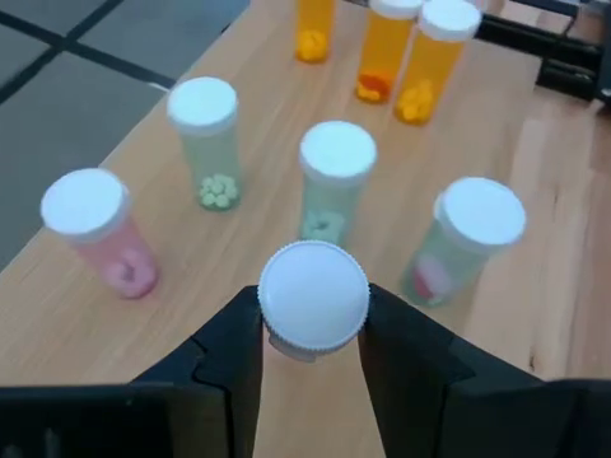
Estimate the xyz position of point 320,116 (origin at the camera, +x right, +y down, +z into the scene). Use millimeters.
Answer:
(8, -64, 237)

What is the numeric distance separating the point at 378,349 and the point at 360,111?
183 millimetres

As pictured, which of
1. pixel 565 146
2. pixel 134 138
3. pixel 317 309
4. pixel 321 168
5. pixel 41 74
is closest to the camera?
pixel 317 309

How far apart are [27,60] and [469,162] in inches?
75.60

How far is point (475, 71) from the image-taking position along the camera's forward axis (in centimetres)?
26.7

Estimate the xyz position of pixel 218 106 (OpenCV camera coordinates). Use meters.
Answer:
(-0.033, -0.046, 0.152)

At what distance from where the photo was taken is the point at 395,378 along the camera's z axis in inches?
3.06

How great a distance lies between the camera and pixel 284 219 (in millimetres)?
201

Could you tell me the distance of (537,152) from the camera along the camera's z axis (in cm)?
43.8

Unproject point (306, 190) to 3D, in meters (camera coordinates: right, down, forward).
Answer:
(0.000, -0.015, 0.159)

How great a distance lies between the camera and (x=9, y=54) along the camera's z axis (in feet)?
5.187

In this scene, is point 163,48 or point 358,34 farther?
point 163,48

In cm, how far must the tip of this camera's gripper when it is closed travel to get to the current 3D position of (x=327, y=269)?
1.8

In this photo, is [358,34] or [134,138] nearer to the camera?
[134,138]

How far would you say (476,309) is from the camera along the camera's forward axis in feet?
1.130

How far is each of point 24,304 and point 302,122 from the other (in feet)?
0.542

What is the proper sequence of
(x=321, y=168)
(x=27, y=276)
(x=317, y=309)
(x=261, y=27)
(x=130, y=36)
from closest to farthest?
(x=317, y=309)
(x=321, y=168)
(x=27, y=276)
(x=261, y=27)
(x=130, y=36)

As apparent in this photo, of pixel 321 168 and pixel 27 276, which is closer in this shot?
pixel 321 168

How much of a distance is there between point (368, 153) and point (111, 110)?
156.6cm

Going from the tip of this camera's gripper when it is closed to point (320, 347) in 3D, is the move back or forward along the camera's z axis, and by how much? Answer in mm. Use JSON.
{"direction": "back", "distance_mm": 21}

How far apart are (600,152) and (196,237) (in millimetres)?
438

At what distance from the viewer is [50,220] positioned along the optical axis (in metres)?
0.121

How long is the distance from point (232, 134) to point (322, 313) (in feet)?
0.316

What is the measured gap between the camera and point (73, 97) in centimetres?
148.3

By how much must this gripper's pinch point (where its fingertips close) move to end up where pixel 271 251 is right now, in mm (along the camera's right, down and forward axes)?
(-16, -10, 82)

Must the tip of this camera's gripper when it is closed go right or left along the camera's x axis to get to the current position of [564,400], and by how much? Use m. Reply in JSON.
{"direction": "right", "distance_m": 0.024}

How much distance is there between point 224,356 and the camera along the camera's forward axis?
0.066 m
